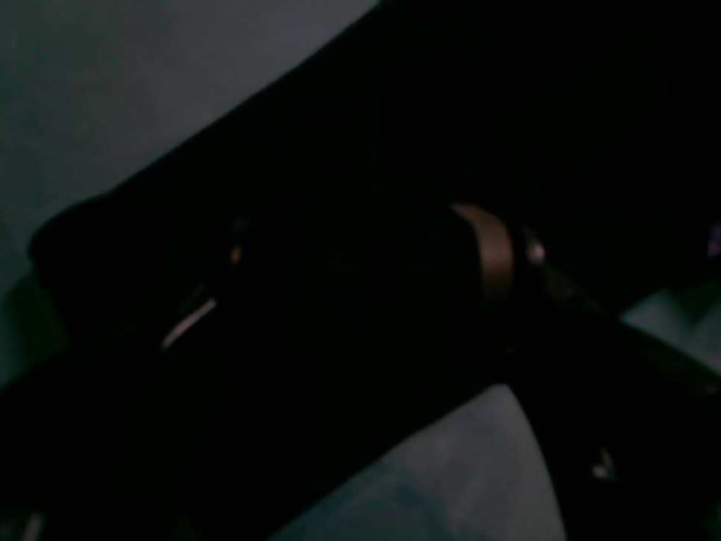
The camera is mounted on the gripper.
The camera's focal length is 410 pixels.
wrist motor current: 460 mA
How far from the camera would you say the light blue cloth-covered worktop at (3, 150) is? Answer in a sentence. The distance from the camera to the light blue cloth-covered worktop at (3, 150) comes out to 6.7 inches.
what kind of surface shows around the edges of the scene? a flat, dull grey-blue surface
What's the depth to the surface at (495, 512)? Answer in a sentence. The surface at (495, 512) appears at a camera distance of 7.2 inches.
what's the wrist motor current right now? 460 mA
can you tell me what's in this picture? it's a very dim, blurry close-up of a big black shape, possibly fabric, on a grey-blue surface, with dark gripper parts near the bottom.
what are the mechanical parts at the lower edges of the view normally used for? gripping and holding things
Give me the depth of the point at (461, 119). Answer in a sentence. From the lens, the point at (461, 119) is about 6.6 inches away.
